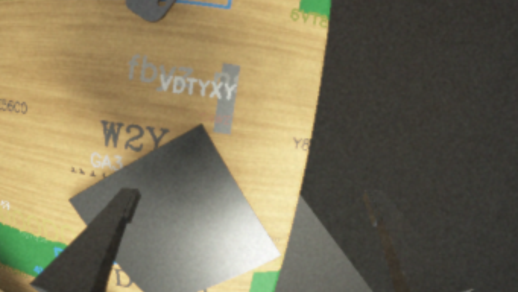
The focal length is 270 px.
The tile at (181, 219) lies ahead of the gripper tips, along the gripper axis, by 0.8 centimeters.
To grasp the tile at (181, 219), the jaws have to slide left.
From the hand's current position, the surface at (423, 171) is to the right.
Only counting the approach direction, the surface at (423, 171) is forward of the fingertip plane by 22.2 centimeters.
